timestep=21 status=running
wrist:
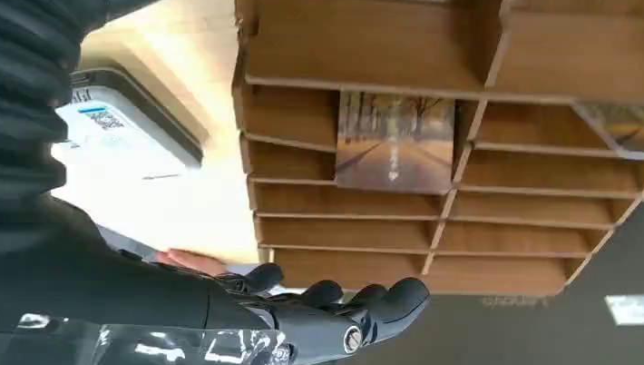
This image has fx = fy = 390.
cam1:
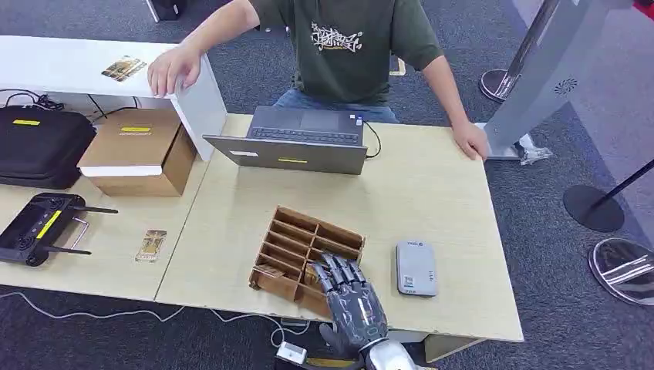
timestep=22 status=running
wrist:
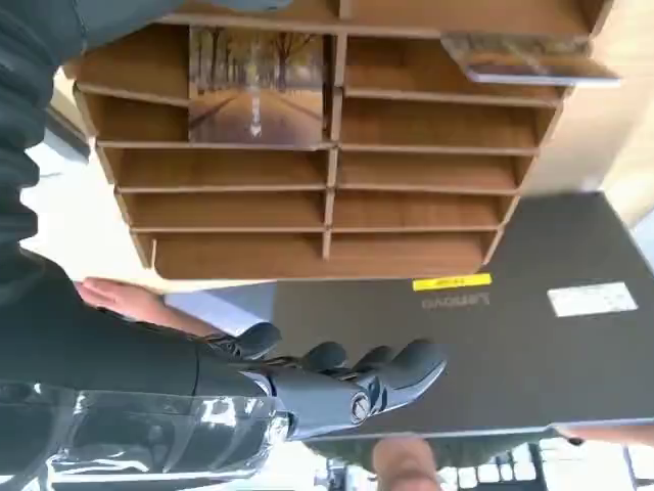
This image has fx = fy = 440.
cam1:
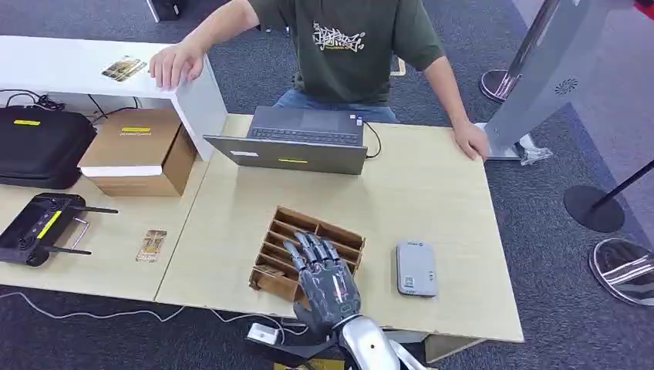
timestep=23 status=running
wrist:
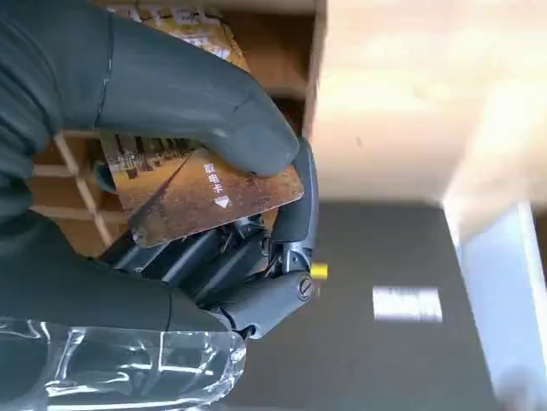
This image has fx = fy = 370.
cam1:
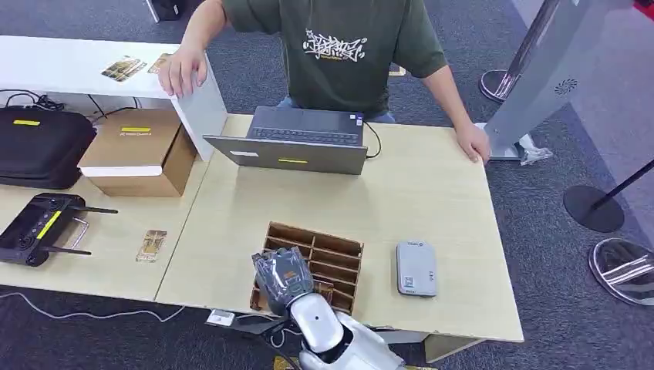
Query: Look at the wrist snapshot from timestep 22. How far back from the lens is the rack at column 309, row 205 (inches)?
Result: 9.3 inches
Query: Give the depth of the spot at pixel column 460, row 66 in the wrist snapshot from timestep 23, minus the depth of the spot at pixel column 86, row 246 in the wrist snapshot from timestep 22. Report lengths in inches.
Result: -11.7 inches
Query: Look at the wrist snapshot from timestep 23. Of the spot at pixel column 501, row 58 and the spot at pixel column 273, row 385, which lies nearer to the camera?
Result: the spot at pixel column 501, row 58
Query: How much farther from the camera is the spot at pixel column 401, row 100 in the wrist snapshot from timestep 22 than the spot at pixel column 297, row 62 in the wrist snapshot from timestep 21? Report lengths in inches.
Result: 2.0 inches
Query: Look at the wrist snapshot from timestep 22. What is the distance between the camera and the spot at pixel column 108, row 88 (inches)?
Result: 6.8 inches
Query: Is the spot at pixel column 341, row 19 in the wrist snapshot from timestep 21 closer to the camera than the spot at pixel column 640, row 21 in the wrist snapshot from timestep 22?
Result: yes
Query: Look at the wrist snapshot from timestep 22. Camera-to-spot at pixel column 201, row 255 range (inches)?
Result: 9.9 inches
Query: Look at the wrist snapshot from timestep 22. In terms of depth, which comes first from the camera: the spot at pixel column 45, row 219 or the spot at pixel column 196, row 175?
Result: the spot at pixel column 196, row 175
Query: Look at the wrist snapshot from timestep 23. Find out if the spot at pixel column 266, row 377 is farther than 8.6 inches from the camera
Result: yes
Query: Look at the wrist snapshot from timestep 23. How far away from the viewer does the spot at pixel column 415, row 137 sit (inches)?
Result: 12.9 inches
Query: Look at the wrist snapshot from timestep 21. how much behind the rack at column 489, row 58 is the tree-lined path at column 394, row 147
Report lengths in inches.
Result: 1.0 inches
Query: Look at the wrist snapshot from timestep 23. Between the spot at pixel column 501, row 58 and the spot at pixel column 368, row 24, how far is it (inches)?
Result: 3.7 inches
